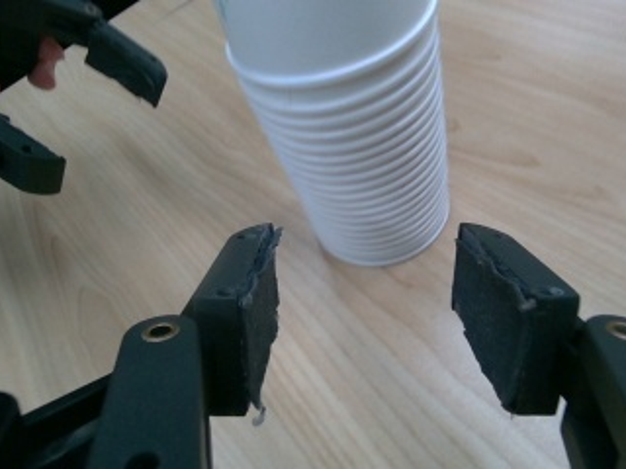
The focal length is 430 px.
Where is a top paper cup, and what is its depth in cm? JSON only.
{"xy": [308, 42], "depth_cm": 11.7}
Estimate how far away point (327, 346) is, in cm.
19.4
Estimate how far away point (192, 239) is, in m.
0.252
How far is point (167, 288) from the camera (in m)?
0.237
